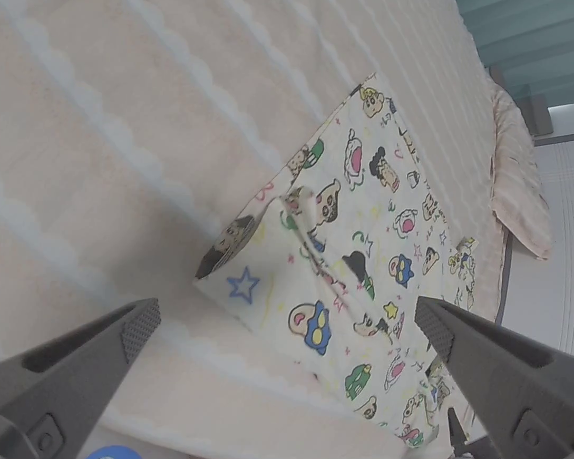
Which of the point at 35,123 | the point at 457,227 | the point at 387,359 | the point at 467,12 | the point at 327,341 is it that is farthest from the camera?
the point at 467,12

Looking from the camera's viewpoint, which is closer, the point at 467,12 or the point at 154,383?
the point at 154,383

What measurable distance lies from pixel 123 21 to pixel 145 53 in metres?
0.03

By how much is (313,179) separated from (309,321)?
0.12 metres

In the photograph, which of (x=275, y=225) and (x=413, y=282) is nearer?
(x=275, y=225)

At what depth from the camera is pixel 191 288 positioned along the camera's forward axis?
0.18m

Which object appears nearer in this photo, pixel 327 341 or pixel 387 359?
pixel 327 341

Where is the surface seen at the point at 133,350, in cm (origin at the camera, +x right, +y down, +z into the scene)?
(-5.1, 4.3, 8.5)

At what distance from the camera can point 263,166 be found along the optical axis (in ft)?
0.72

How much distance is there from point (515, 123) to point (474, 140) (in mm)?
503

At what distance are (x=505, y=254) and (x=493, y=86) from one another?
2.425 feet

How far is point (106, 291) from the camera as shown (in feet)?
0.49

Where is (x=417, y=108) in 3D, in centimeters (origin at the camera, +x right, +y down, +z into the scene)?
(22.2, -19.5, 40.3)

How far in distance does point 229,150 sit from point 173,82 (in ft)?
0.21

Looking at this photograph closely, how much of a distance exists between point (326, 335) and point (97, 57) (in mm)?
277

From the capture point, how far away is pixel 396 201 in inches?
13.67

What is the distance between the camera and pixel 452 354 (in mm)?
77

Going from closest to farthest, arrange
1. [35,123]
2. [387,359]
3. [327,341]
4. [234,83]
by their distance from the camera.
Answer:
[35,123]
[234,83]
[327,341]
[387,359]

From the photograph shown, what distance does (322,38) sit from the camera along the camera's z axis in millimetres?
253

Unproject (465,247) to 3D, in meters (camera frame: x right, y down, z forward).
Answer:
(0.368, 0.050, 0.513)

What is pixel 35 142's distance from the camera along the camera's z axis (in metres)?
0.12

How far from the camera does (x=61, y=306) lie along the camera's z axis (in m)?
0.13

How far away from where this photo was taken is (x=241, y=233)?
0.21m
